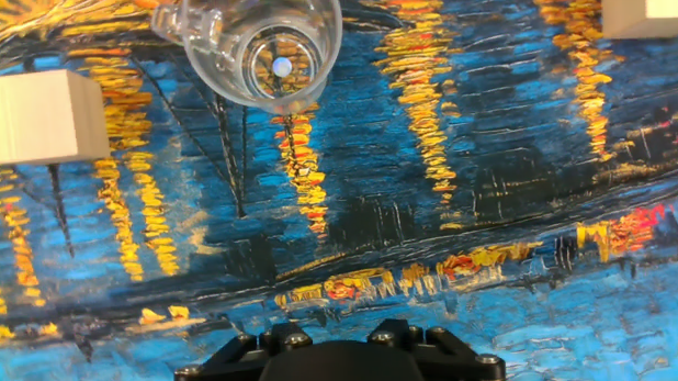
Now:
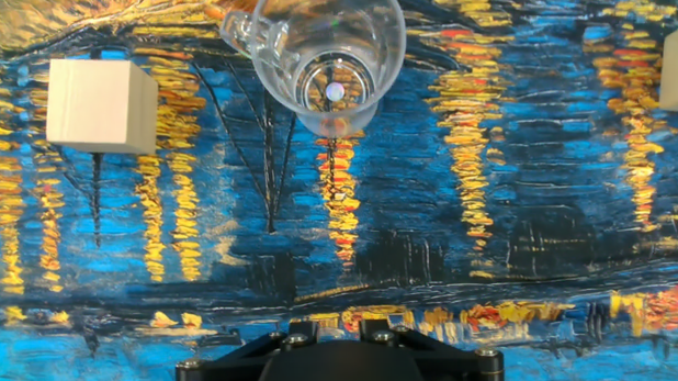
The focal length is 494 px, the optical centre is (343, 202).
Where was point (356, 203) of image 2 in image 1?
[321, 176]
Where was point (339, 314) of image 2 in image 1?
[321, 284]
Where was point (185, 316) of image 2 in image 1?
[172, 309]
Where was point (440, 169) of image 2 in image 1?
[398, 130]
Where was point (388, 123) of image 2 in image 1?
[341, 91]
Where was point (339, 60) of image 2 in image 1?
[281, 34]
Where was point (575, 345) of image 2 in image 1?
[548, 278]
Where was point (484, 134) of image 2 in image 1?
[436, 89]
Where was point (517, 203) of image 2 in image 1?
[476, 153]
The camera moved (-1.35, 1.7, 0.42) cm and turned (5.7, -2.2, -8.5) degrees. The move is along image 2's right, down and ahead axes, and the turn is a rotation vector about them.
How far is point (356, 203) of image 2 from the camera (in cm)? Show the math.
In image 1: (321, 176)
Lens distortion: small
With the camera's turn undone = (321, 176) rotated by (-5.7, 2.2, 8.5) degrees = (340, 223)
Disparity in y = 223 - 203 = 20 px
Pixels from centre = 223 - 202 = 21 px
Depth = (focal length × move down - pixels from centre × move ahead) / disparity = (494 × 1.7 - 21 × 0.42) / 20 = (839.8 - 8.82) / 20 = 830.98 / 20 = 41.5 cm
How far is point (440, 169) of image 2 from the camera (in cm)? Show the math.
In image 1: (398, 130)
Lens distortion: small
With the camera's turn undone = (398, 130) rotated by (-5.7, 2.2, 8.5) degrees = (423, 189)
Disparity in y = 189 - 169 = 20 px
Pixels from centre = 189 - 202 = -13 px
Depth = (focal length × move down - pixels from centre × move ahead) / disparity = (494 × 1.7 - (-13) × 0.42) / 20 = (839.8 - (-5.46)) / 20 = 845.26 / 20 = 42.3 cm
